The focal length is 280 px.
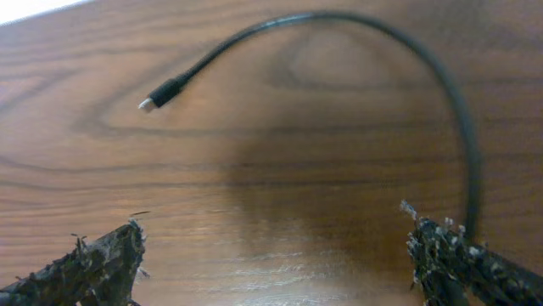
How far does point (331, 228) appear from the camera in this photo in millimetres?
133

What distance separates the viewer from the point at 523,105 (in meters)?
0.124

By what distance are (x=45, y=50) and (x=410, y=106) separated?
0.263 meters

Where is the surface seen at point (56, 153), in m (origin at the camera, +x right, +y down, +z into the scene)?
(-0.146, 0.001, 0.187)

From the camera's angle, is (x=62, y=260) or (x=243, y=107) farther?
(x=243, y=107)

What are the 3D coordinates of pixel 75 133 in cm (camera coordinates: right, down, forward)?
(-13.2, -1.3, 18.7)

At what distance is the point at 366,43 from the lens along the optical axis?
14.9 centimetres

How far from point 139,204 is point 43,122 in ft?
0.349

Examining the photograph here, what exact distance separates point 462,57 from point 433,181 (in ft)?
0.210

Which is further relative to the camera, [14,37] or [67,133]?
[14,37]

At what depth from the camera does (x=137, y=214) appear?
0.161 m

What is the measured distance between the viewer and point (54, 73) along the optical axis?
20.5 centimetres

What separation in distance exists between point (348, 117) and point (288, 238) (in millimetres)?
68

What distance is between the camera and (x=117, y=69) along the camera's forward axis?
7.48 inches

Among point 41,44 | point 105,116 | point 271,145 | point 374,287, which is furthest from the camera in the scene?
point 41,44

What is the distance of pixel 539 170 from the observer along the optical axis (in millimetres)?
117

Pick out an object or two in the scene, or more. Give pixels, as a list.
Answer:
- black cable [170, 87]

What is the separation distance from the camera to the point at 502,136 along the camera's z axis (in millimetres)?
123
